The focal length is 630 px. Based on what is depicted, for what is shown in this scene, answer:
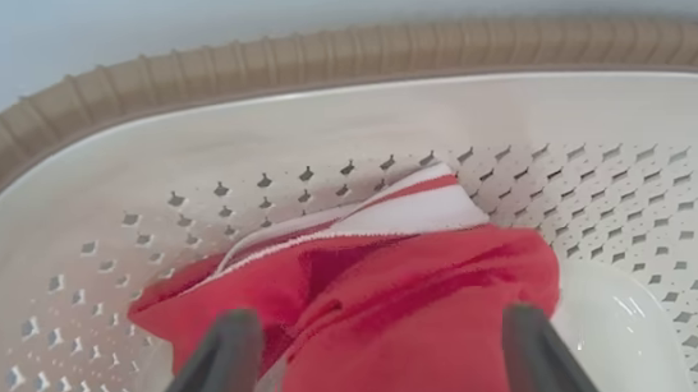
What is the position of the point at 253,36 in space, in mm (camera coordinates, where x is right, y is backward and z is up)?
(-25, -169, 42)

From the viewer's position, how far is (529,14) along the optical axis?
16.1 cm

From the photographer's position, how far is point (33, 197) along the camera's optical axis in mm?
164

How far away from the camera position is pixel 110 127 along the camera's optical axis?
0.548 feet

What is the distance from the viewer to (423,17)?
6.53 inches

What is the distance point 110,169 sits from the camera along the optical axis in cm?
17.1

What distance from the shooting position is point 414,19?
0.17 m

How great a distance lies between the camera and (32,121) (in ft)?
0.54

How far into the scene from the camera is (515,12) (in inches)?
6.32

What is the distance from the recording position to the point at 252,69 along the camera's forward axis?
0.16m

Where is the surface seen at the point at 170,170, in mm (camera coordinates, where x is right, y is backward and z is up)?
(-49, -174, 7)
